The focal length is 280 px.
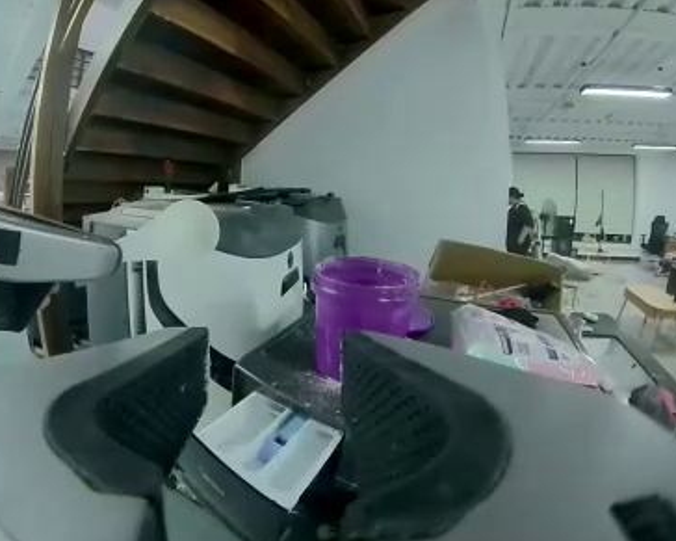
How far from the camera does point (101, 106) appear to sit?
2.671ft

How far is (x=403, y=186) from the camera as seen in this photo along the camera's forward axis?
1732mm

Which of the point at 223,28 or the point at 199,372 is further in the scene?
the point at 223,28

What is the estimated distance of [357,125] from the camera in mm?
1655

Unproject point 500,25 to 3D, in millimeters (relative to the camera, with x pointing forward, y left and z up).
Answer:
(1485, -1314, 1643)

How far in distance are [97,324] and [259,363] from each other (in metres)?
0.70

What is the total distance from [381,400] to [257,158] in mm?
2144

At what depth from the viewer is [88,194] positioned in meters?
1.25

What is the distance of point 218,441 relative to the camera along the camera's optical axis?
37.5 centimetres

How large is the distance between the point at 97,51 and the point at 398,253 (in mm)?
2010

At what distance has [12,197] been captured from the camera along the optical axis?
1482 mm

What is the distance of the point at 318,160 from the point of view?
1811 millimetres

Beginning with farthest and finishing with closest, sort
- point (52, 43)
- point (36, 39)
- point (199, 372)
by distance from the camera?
point (36, 39), point (52, 43), point (199, 372)

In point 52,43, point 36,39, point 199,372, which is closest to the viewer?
point 199,372

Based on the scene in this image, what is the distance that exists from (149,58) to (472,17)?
6.090 feet

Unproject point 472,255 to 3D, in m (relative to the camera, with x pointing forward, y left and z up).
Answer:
(1.188, -0.567, 0.045)

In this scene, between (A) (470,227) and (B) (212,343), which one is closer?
(B) (212,343)

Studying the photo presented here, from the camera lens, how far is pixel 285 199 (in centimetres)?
131.6

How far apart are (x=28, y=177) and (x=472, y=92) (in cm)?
316.4

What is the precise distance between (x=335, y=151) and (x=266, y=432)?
170.6cm

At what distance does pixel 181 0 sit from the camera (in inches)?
24.89

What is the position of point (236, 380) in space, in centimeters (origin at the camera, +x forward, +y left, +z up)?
(46.1, 16.2, -19.3)

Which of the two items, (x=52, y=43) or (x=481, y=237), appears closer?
(x=52, y=43)
